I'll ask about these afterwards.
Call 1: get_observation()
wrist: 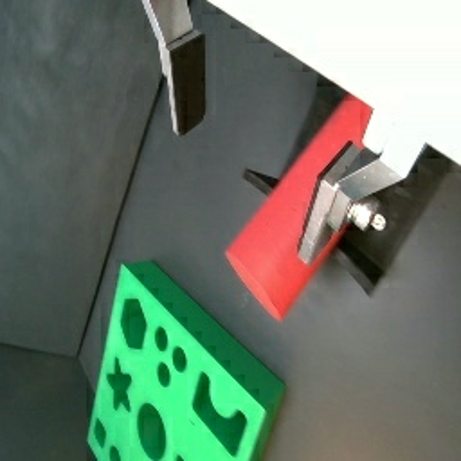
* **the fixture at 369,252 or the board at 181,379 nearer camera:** fixture
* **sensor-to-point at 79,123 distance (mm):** 390
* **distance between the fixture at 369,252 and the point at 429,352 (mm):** 75
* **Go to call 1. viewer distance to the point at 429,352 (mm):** 230
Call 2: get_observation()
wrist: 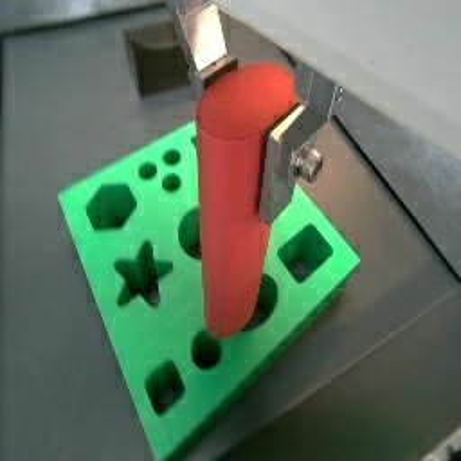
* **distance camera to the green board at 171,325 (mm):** 245
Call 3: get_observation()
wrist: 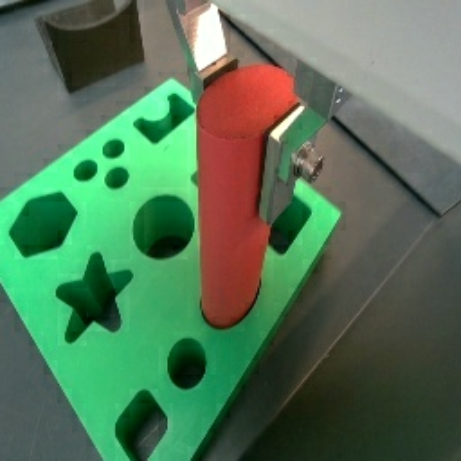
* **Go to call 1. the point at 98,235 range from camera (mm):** 452
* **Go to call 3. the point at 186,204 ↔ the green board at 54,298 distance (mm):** 117
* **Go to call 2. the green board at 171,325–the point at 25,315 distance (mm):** 169
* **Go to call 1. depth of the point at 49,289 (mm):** 471
